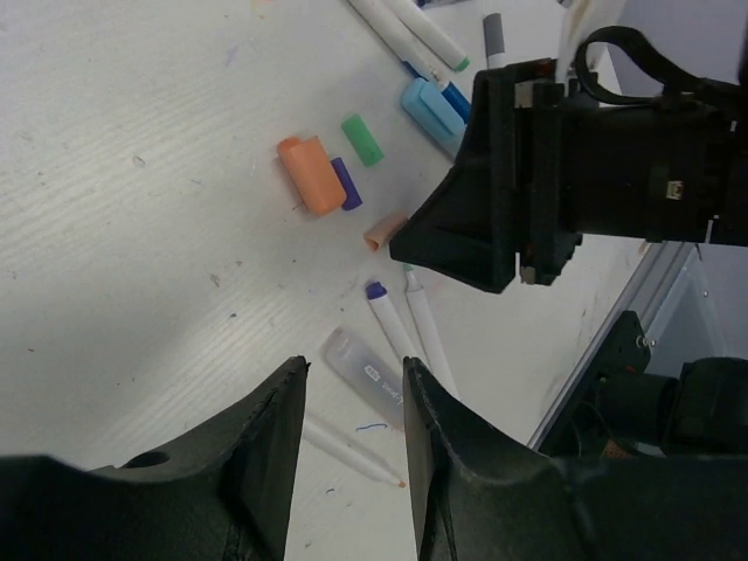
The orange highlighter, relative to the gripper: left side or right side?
Left.
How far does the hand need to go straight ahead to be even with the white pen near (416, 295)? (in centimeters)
Roughly 11.3 centimeters.
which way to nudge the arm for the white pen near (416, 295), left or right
Right.
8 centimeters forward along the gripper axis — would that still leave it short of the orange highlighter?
Yes.
